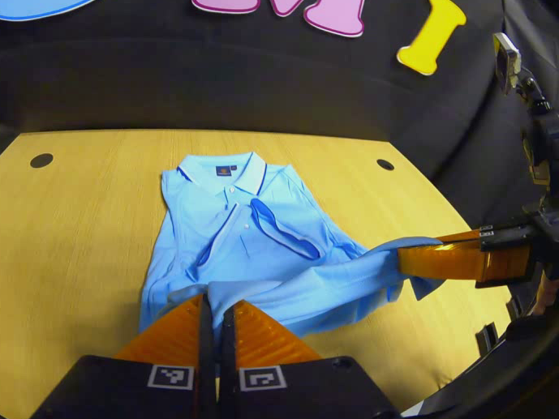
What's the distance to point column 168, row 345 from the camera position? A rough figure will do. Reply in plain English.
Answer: Looking through the camera, point column 168, row 345 is about 0.08 metres away.
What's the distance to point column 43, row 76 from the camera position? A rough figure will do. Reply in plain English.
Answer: Looking through the camera, point column 43, row 76 is about 0.27 metres away.
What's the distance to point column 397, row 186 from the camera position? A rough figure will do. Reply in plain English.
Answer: Looking through the camera, point column 397, row 186 is about 0.57 metres away.
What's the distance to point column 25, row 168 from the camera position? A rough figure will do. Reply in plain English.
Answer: Looking through the camera, point column 25, row 168 is about 0.31 metres away.
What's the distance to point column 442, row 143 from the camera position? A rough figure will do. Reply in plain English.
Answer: Looking through the camera, point column 442, row 143 is about 0.77 metres away.
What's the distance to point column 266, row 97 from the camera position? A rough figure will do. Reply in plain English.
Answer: Looking through the camera, point column 266, row 97 is about 0.50 metres away.
